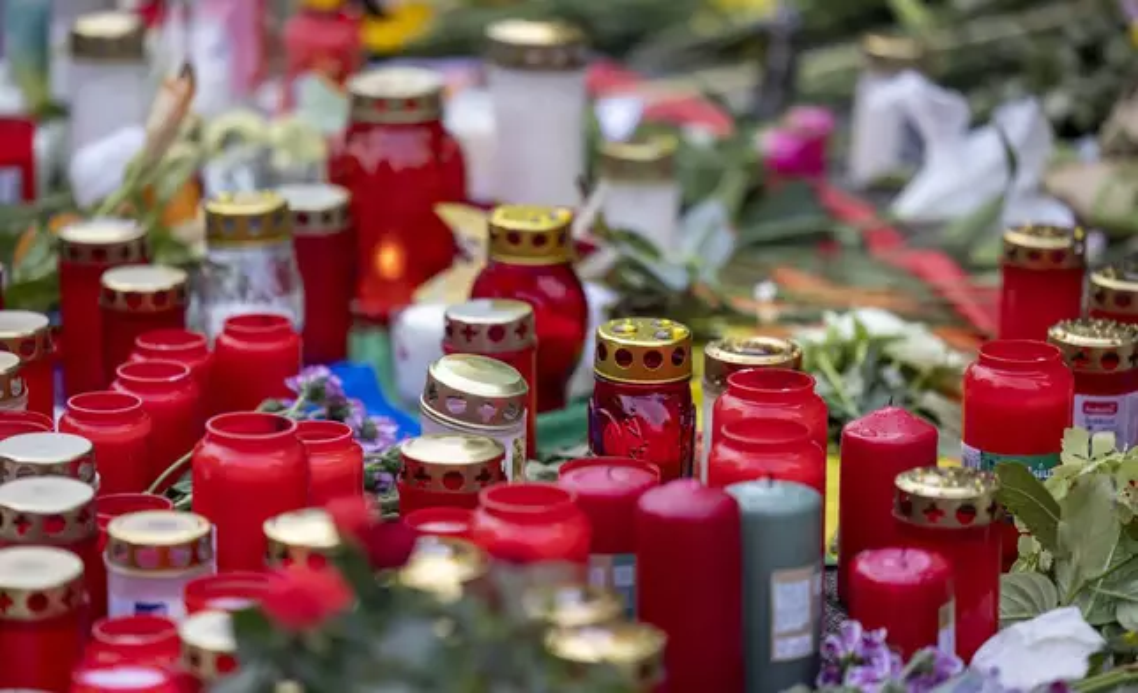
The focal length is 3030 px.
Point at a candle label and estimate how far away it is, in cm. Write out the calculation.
Position in the image: (794, 612)
Endpoints: (790, 660), (799, 568)
Size in pixels = sqrt((799 - 790)^2 + (660 - 568)^2) = 92 px
Physical size: about 5.0 cm
Distance = focal length * physical size / size in pixels = 3030 * 5.0 / 92 = 164.7 cm
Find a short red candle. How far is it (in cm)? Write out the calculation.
Position in the image: (875, 478)
Endpoints: (838, 594), (902, 409)
Size in pixels = sqrt((902 - 838)^2 + (594 - 409)^2) = 196 px
Physical size: about 11.7 cm
Distance = focal length * physical size / size in pixels = 3030 * 11.7 / 196 = 180.9 cm
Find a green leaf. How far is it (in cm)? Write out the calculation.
Position in the image: (1029, 502)
Endpoints: (1002, 464), (1057, 547)
Size in pixels = sqrt((1057 - 1002)^2 + (547 - 464)^2) = 100 px
Physical size: about 5.9 cm
Distance = focal length * physical size / size in pixels = 3030 * 5.9 / 100 = 178.8 cm
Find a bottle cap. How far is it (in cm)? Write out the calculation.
Position in the image: (159, 541)
Endpoints: (106, 541), (212, 541)
Size in pixels = 212 - 106 = 106 px
Physical size: about 5.8 cm
Distance = focal length * physical size / size in pixels = 3030 * 5.8 / 106 = 165.8 cm
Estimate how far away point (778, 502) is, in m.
1.647
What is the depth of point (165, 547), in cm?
164.0
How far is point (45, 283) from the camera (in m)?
2.210
